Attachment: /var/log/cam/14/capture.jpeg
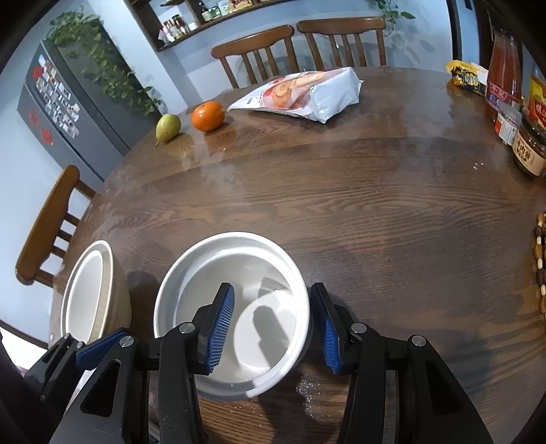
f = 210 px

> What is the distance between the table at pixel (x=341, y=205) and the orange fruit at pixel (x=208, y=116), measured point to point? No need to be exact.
277mm
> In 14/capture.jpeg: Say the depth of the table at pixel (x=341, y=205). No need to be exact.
172mm
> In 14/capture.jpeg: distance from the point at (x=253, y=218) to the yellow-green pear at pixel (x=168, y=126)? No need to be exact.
335mm
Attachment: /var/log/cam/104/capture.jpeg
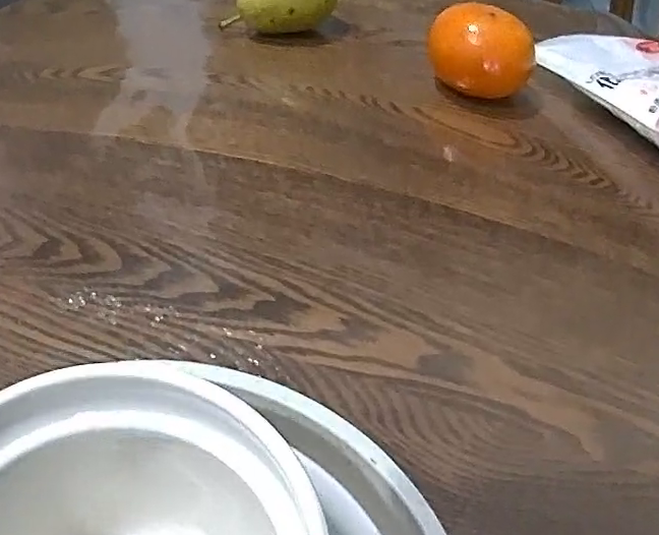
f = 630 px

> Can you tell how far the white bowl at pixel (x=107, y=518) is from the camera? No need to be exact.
119mm
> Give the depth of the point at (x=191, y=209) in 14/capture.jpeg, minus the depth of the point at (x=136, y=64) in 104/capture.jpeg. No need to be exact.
-136mm
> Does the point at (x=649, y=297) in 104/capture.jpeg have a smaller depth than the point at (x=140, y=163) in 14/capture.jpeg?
yes
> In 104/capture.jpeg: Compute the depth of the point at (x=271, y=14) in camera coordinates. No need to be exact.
372mm
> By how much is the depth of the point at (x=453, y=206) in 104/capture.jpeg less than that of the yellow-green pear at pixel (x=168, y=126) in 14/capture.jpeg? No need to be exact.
86mm
